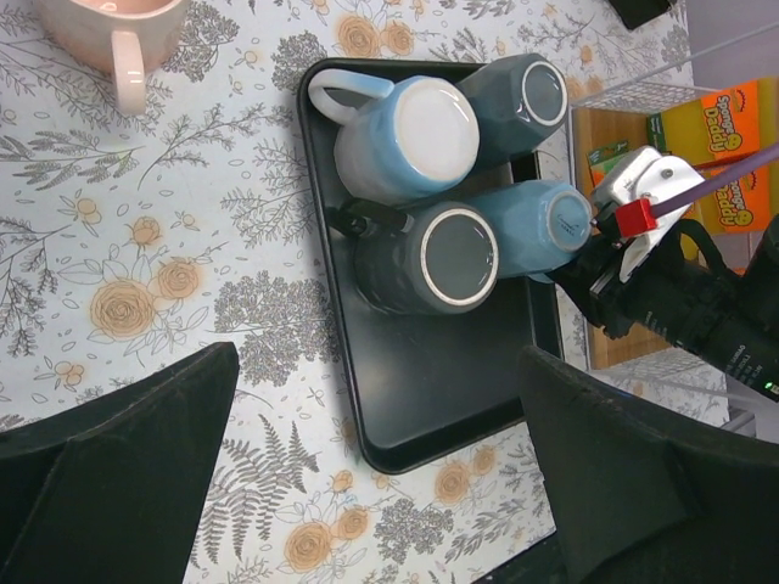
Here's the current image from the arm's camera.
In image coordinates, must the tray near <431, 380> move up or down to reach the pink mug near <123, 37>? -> Up.
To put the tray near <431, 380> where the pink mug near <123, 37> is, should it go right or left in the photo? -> Left.
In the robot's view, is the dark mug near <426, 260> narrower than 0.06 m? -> Nope.
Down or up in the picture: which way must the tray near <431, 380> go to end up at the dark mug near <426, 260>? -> Up.
